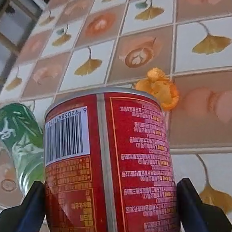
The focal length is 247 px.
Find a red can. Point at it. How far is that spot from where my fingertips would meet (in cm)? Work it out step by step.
Where the fingertips would meet: at (112, 193), depth ~ 12.9 cm
Red can: at (113, 200), depth ~ 8.8 cm
Ahead = object depth - fingertip depth = 8.8 - 12.9 = -4.1 cm
Right of the fingertips ~ 0.0 cm
Down from the fingertips ~ -0.9 cm
Straight-line distance = sqrt(ahead**2 + right**2 + down**2) = sqrt((-4.1)**2 + 0.0**2 + (-0.9)**2) = 4.2 cm
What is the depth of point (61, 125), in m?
0.103
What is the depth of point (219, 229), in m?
0.076
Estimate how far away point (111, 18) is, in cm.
42.6
